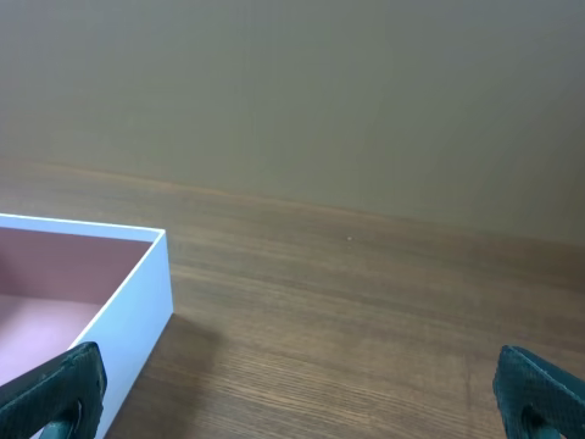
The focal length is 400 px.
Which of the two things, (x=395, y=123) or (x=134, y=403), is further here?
(x=395, y=123)

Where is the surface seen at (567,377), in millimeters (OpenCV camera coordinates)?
(53, 30, 74)

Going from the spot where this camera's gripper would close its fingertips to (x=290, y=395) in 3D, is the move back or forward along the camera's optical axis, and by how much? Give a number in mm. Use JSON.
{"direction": "forward", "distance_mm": 213}

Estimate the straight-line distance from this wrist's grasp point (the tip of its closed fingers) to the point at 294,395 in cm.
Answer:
23.7

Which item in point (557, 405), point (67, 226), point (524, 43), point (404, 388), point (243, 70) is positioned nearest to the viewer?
point (557, 405)

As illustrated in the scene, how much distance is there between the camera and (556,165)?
0.53 m

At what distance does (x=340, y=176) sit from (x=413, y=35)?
0.22 metres

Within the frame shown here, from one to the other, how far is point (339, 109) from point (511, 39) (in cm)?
23.4

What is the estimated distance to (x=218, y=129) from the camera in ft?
2.07

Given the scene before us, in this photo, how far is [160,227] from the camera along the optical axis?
540 millimetres

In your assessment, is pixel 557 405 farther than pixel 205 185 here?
No

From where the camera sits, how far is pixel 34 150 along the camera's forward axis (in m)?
0.74

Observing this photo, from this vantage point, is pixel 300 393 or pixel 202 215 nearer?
pixel 300 393

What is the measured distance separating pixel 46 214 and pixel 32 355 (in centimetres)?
28.9

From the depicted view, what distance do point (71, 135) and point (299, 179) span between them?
0.42 meters

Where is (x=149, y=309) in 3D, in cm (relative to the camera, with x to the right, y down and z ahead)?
(-11.5, 7.2, 32.2)

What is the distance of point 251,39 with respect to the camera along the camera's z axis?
0.56m

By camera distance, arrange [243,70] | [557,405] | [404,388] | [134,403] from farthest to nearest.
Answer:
[243,70]
[404,388]
[134,403]
[557,405]

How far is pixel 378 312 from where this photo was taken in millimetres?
407

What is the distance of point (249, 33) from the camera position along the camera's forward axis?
55.7 centimetres

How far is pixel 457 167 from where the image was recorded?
567 mm

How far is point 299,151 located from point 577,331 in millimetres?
420

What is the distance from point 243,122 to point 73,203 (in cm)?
27.8

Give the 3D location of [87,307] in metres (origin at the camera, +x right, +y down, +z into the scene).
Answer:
(-0.195, 0.084, 0.380)

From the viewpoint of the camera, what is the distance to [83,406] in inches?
3.40

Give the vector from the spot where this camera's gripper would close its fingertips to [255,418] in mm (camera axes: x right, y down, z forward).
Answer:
(-29, 110, 193)

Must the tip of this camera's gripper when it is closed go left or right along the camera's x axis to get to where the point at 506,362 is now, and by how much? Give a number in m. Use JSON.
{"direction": "right", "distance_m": 0.047}
